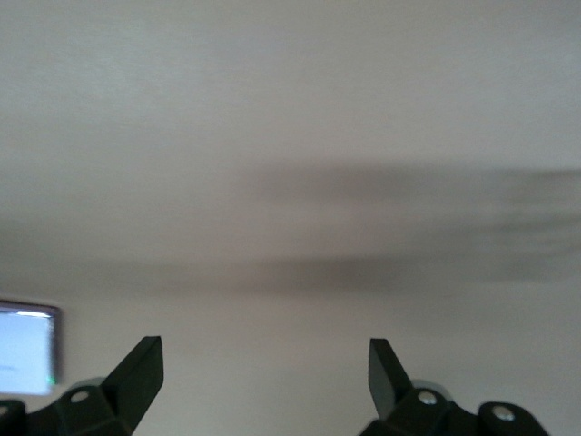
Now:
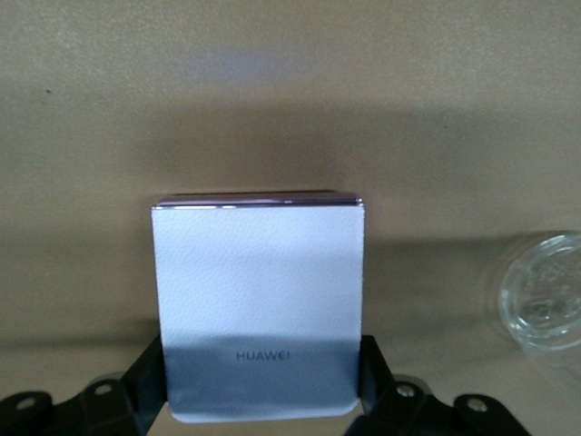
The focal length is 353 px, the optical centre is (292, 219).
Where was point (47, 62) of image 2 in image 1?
[397, 91]
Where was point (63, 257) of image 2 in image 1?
[383, 178]
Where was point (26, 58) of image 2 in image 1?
[389, 90]
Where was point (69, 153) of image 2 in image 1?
[397, 129]
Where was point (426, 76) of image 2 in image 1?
[556, 89]
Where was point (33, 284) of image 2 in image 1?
[367, 192]
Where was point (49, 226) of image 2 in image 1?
[381, 163]
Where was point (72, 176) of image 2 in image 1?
[395, 139]
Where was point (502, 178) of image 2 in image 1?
out of view
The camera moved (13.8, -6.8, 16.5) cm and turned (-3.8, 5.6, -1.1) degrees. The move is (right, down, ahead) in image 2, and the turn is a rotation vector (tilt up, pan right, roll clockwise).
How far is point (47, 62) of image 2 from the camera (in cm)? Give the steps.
Match in image 1: (397, 91)
Lens distortion: small
Without the rotation = (397, 91) rotated by (3.8, -5.6, 1.1) degrees = (365, 69)
Disparity in x = 365 − 47 = 318 px
Pixels from centre = 365 − 292 = 73 px
Depth = (focal length × move right − pixels from centre × move ahead) ÷ disparity = (353 × 13.8 − 73 × 16.5) ÷ 318 = (4871.4 − 1204.5) ÷ 318 = 3666.9 ÷ 318 = 11.5 cm
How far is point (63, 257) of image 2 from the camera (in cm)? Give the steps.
Match in image 1: (383, 178)
Lens distortion: small
Without the rotation = (383, 178) rotated by (3.8, -5.6, 1.1) degrees = (349, 157)
Disparity in x = 349 − 63 = 286 px
Pixels from centre = 349 − 292 = 57 px
Depth = (focal length × move right − pixels from centre × move ahead) ÷ disparity = (353 × 13.8 − 57 × 16.5) ÷ 286 = (4871.4 − 940.5) ÷ 286 = 3930.9 ÷ 286 = 13.7 cm
